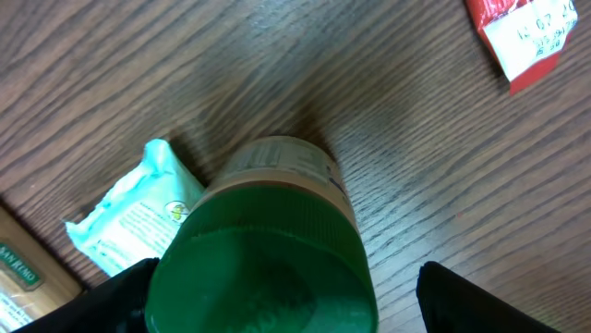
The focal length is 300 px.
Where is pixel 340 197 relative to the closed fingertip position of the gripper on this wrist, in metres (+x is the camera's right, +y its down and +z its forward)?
(0.017, -0.023, 0.012)

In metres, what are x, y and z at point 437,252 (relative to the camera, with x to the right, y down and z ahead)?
(0.082, 0.050, 0.169)

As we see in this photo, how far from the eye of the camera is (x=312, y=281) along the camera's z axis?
2.98 inches

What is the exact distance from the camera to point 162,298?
3.02 inches

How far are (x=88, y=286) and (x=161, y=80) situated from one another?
0.14m

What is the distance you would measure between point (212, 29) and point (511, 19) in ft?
0.41

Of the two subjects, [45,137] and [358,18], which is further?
[45,137]

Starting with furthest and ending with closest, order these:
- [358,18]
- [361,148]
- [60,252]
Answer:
[60,252] → [361,148] → [358,18]

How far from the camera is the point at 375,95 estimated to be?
0.463 feet

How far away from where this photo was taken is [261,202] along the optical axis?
0.08 metres

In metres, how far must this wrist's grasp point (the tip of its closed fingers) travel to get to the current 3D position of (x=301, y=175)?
0.03

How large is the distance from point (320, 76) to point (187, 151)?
7.7 centimetres

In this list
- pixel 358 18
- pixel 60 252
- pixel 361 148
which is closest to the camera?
pixel 358 18

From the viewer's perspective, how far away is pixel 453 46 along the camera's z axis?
13.2 centimetres

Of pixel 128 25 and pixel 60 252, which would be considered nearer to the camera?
pixel 128 25

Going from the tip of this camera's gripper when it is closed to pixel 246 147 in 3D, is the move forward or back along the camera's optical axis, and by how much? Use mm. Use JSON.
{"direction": "forward", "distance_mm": 47}

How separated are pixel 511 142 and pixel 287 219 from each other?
0.13 m

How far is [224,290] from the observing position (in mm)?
75

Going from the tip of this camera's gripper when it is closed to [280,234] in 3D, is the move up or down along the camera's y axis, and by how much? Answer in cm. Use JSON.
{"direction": "up", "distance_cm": 1.8}

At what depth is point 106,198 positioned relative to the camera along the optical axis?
0.14 meters

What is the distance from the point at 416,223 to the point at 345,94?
81 millimetres

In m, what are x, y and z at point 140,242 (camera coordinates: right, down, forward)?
(-0.073, 0.037, 0.144)

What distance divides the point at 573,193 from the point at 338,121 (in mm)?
128

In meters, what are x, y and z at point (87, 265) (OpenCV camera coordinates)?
(-0.127, 0.062, 0.183)

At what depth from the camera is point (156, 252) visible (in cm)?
14.6

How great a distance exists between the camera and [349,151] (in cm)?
15.1

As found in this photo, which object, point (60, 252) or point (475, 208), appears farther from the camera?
point (60, 252)
